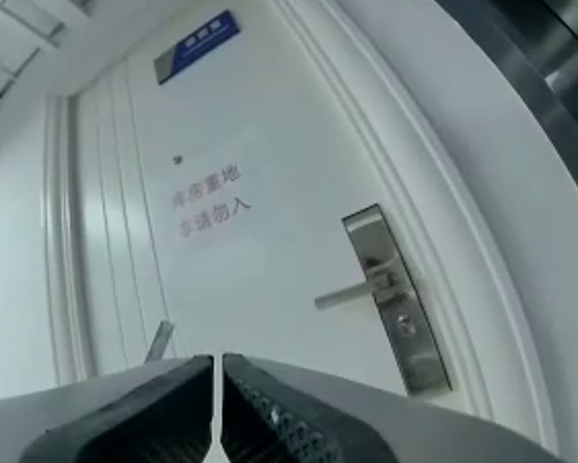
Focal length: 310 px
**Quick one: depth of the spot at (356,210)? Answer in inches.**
About 22.5 in

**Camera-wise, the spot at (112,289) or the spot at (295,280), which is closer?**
The spot at (295,280)

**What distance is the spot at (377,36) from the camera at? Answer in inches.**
About 23.3 in

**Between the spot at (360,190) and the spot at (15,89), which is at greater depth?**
The spot at (15,89)

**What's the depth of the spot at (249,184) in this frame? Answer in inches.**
About 25.4 in

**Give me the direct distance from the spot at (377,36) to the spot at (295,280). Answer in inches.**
About 20.7 in

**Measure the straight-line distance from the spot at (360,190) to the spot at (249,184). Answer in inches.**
About 8.8 in

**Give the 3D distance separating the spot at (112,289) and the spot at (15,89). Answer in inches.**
About 54.5 in

